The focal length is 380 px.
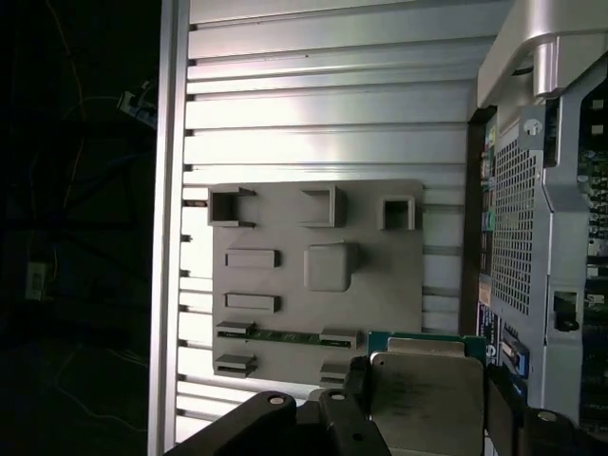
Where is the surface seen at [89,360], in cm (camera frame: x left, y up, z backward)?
(78.2, -46.1, -137.2)

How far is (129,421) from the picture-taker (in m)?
1.333

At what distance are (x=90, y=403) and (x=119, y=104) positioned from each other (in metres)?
1.090

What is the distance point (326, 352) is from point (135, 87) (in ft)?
4.180

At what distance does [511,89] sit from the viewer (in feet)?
0.933

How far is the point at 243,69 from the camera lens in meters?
0.407

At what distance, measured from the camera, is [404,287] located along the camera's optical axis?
0.360 metres

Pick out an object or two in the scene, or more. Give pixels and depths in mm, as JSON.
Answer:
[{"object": "grey parts tray", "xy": [286, 276], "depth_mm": 387}]

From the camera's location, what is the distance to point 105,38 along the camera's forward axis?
1.328m

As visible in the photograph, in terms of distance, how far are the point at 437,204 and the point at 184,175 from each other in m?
0.272

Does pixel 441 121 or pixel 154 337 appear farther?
pixel 154 337

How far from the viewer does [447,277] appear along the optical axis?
1.164 ft

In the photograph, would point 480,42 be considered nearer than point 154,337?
Yes

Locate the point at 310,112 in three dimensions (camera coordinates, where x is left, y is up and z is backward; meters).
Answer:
(-0.008, 0.127, -0.389)

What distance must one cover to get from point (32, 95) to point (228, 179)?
4.776ft

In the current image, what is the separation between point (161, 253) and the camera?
42.8cm

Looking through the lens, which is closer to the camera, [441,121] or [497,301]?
[497,301]

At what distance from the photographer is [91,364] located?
1370 mm
